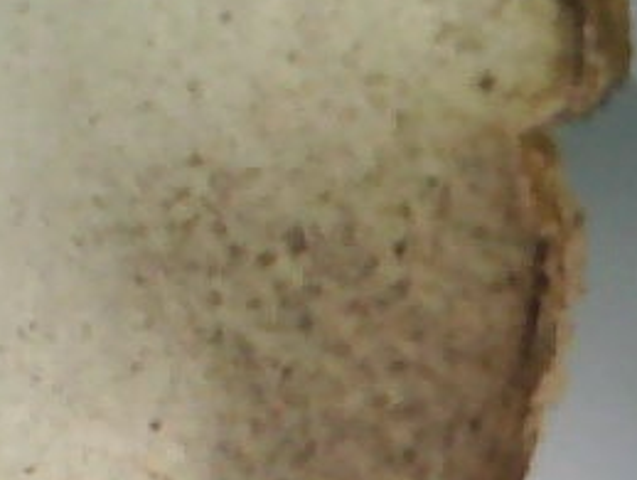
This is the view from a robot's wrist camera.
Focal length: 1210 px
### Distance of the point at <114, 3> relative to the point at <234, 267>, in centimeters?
Approximately 3.6 cm.

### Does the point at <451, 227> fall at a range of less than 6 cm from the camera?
No.

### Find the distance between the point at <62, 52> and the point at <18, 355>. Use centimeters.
Approximately 4.2 cm.

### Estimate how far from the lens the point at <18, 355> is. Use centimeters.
Approximately 16.8 cm.

